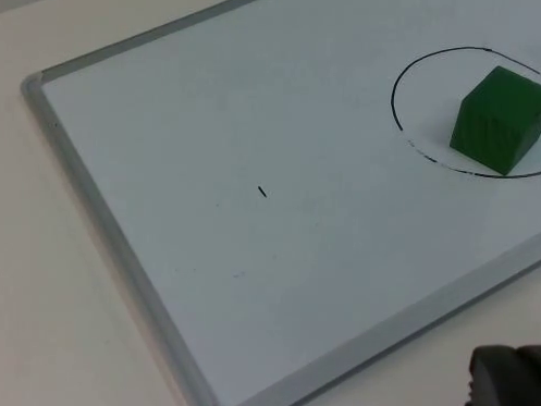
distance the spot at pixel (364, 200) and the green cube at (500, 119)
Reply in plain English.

Around 11.0 centimeters, point to point.

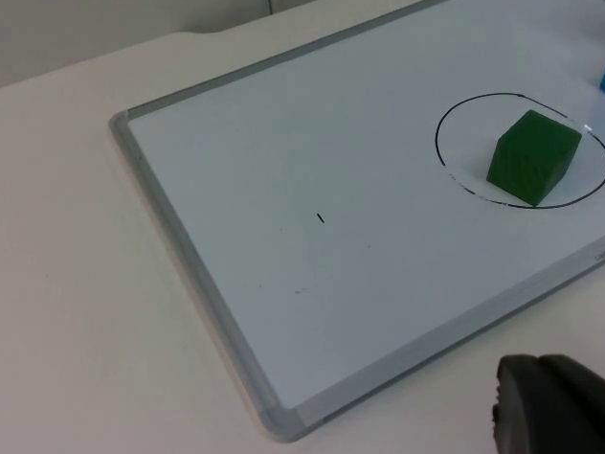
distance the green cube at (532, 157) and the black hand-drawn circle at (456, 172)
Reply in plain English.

Around 7.5 centimeters, point to point.

